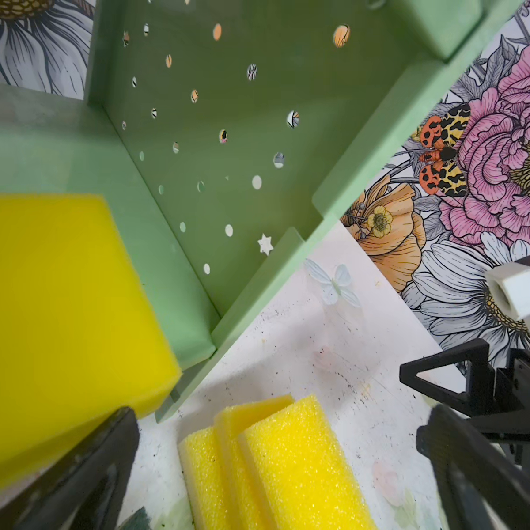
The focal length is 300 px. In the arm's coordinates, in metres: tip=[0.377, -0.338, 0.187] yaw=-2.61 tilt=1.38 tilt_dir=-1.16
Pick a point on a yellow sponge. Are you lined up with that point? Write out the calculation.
Yellow sponge: pixel (290, 446)
Going straight down, the gripper lands at: (219, 474)
Offset right in the image ≈ 0.074 m
Offset up in the image ≈ 0.040 m
Image right, in the arm's axes = (cos(yaw), sin(yaw)) = (cos(-2.61), sin(-2.61)) = (-0.862, -0.507)
Image up, in the arm's axes = (-sin(yaw), cos(yaw)) = (0.507, -0.862)
Move = offset right × image right + offset up × image up = 0.074 × (-0.862, -0.507) + 0.040 × (0.507, -0.862) = (-0.044, -0.072) m
Target = tip + move = (0.377, -0.338) + (-0.044, -0.072) = (0.333, -0.410) m
Distance to move = √((-0.044)² + (-0.072)²) = 0.084 m
Lined up (within 0.02 m)? 0.084 ≥ 0.02, so no
